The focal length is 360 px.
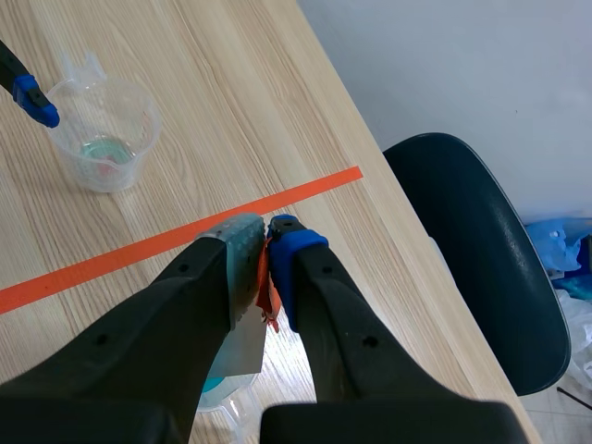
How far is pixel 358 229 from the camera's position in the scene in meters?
0.511

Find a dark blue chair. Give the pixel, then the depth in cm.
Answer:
(486, 250), 56.3 cm

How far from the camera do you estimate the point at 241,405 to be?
369 millimetres

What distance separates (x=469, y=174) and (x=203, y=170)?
0.404m

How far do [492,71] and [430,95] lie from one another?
0.177 meters

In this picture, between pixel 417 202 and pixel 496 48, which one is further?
pixel 496 48

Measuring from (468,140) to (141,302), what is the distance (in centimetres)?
139.1

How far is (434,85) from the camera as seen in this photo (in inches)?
42.29

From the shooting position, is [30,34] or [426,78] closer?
[30,34]

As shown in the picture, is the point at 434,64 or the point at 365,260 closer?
the point at 365,260

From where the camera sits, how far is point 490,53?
95.7cm

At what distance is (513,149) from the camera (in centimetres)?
129.9

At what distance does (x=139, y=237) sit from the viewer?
1.237 feet

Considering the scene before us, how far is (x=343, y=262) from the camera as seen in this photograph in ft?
1.578

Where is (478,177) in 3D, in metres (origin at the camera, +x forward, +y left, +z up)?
(0.566, -0.278, 0.067)

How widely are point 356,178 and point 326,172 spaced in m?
0.052

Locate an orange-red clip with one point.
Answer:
(266, 282)

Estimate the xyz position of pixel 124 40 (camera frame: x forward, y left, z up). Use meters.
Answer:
(0.445, 0.220, 0.224)

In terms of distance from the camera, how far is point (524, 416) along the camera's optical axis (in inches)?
21.04
